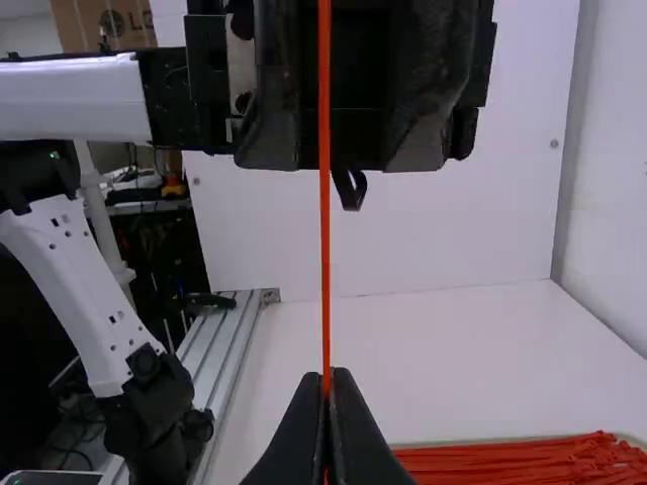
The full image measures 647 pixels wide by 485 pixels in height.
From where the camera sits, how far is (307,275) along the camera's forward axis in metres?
0.894

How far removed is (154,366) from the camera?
40.7 cm

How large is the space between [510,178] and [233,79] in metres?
0.810

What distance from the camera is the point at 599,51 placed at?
711mm

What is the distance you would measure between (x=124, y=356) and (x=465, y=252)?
70.6 cm

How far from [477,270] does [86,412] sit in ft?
5.537

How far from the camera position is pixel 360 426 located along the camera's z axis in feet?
0.215

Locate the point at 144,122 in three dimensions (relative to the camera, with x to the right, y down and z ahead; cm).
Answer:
(-11.0, -7.5, 23.9)

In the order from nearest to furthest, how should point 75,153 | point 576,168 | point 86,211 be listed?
point 75,153, point 576,168, point 86,211

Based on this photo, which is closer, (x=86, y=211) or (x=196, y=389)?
(x=196, y=389)

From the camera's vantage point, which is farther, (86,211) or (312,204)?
(86,211)

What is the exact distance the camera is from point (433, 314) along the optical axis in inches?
31.66

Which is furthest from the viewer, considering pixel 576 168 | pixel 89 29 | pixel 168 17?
pixel 89 29

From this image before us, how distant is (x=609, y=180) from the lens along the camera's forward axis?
2.356 ft

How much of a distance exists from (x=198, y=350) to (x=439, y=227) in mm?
542

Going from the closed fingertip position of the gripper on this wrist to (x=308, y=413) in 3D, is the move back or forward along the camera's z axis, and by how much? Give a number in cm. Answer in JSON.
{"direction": "back", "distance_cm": 2.4}

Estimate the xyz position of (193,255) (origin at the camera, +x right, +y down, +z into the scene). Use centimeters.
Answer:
(-58.1, 3.5, 175.5)

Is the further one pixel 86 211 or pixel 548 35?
pixel 86 211

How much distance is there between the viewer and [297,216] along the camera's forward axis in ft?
2.782

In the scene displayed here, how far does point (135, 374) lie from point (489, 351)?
0.556 metres

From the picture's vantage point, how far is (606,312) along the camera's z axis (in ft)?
2.463

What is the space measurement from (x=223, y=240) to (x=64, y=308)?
1.683 ft

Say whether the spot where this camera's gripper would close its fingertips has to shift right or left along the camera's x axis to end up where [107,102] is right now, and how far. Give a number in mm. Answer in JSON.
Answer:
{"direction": "left", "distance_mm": 138}

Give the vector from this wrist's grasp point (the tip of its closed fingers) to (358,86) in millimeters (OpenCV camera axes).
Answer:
(10, -88, 37)

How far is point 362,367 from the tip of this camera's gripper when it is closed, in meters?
0.606

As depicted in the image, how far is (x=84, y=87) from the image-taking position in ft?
0.831

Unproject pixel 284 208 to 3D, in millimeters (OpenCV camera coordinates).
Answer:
(-85, -82, 843)
